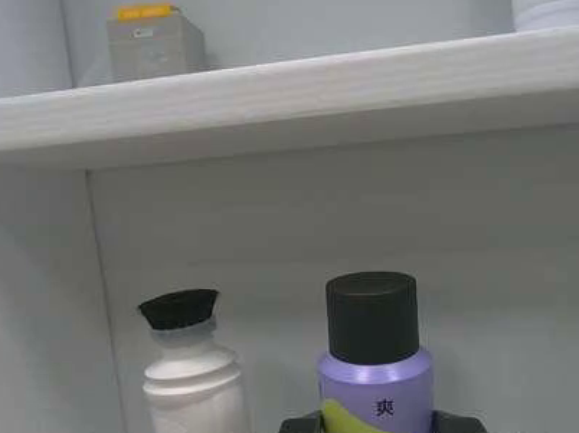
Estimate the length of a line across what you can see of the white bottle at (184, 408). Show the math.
Real size: about 3.6 cm
Opposite edges: (151, 415), (244, 396)
Size in the image = sqrt((244 - 151)^2 + (415 - 396)^2) = 95 px
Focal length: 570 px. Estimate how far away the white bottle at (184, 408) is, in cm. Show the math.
Distance from the camera = focal length * real size / size in the image = 570 * 3.6 / 95 = 21.6 cm
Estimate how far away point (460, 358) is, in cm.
26.3
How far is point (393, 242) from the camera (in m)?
0.258
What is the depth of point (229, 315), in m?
0.276
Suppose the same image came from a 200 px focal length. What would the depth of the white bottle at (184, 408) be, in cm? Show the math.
Distance from the camera = focal length * real size / size in the image = 200 * 3.6 / 95 = 7.6 cm
